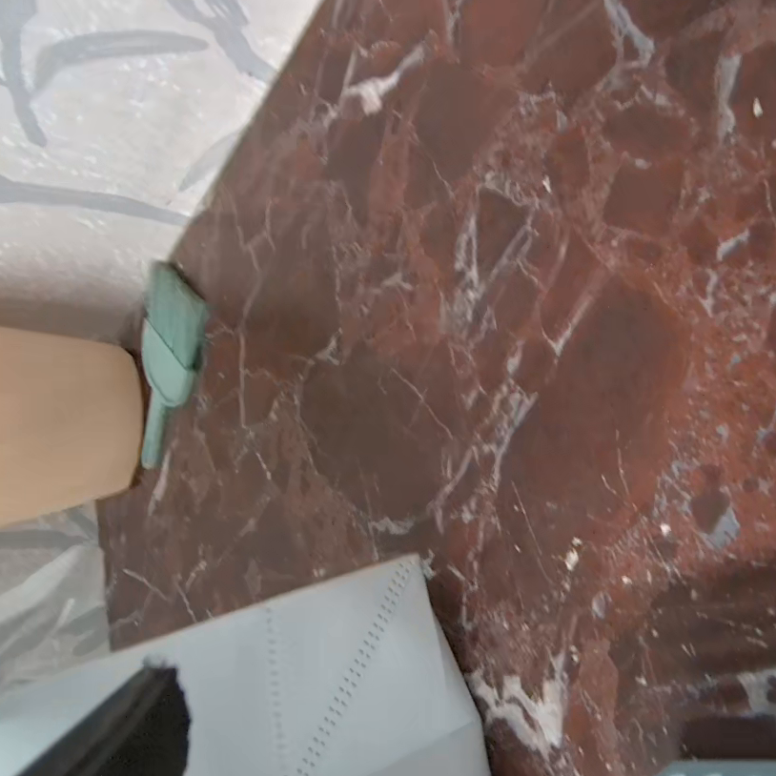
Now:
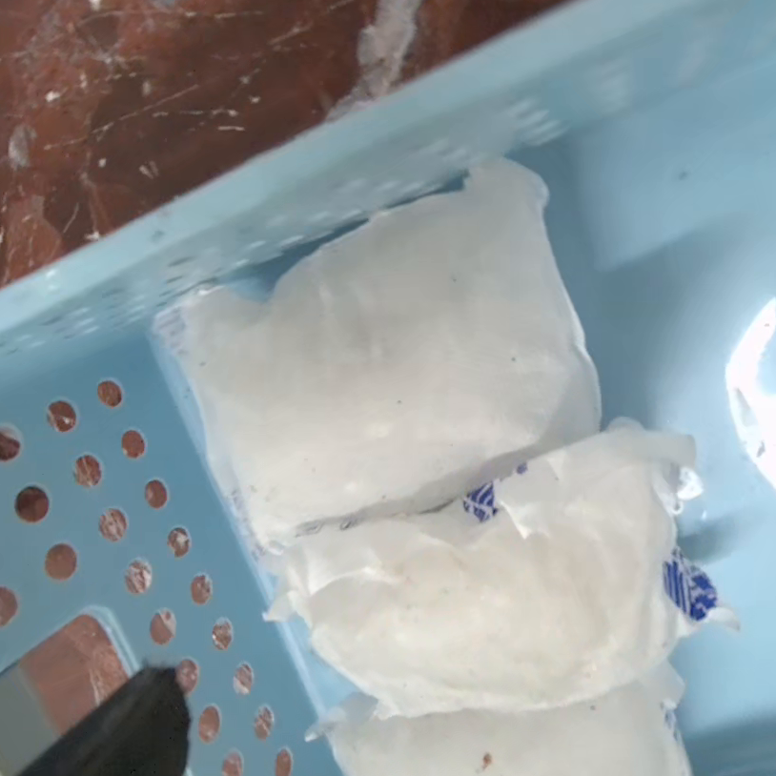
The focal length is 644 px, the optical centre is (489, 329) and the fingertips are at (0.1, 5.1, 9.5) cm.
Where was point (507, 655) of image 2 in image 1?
out of view
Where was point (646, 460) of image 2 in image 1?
out of view
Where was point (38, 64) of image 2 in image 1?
[620, 557]
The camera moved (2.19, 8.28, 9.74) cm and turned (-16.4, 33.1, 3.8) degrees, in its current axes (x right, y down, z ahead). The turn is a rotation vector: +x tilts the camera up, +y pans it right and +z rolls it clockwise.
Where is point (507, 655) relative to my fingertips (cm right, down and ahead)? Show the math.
Match in image 1: out of view, so can't triangulate
Depth by eye ≈ 14.0 cm
Right of the camera ≈ 0.4 cm
Down from the camera ≈ 6.6 cm
From the fingertips = (right, down, depth) - fingertips = (0.4, 6.6, 14.0) - (0.1, 5.1, 9.5) = (0.3, 1.5, 4.5) cm
Would closing now pinch that exact spot? no
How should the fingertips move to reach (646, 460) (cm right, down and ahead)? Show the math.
Match in image 1: out of view, so can't triangulate
Depth by eye ≈ 12.9 cm
Right of the camera = (x - centre x) · depth / focal length = (646 - 489) · 12.9 / 644 = 3.1 cm
Down from the camera = (y - centre y) · depth / focal length = (460 - 329) · 12.9 / 644 = 2.6 cm
From the fingertips = (right, down, depth) - fingertips = (3.1, 2.6, 12.9) - (0.1, 5.1, 9.5) = (3.0, -2.5, 3.4) cm
Would closing now pinch that exact spot? no
